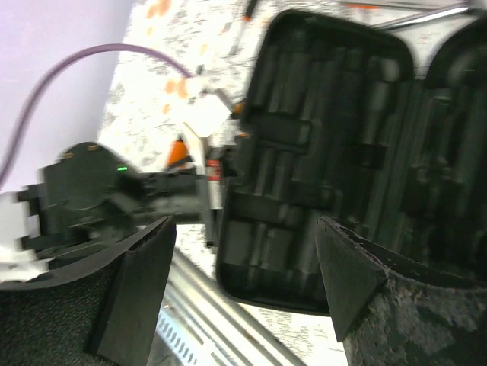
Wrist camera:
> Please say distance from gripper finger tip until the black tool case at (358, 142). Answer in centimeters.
approximately 17 cm
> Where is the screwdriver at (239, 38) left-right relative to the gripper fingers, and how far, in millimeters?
left by 10 mm
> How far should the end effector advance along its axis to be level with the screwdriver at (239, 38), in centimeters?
approximately 34 cm
